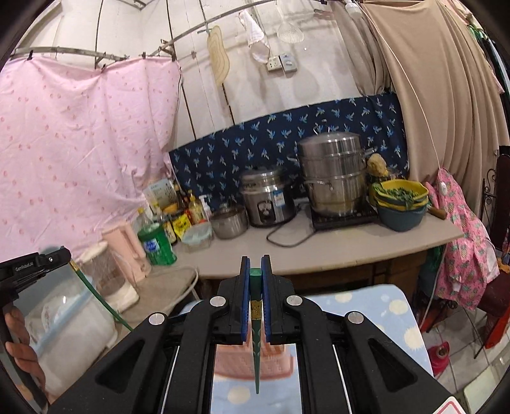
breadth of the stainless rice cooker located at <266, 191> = 22.2 centimeters
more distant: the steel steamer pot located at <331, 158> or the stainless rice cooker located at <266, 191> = the stainless rice cooker
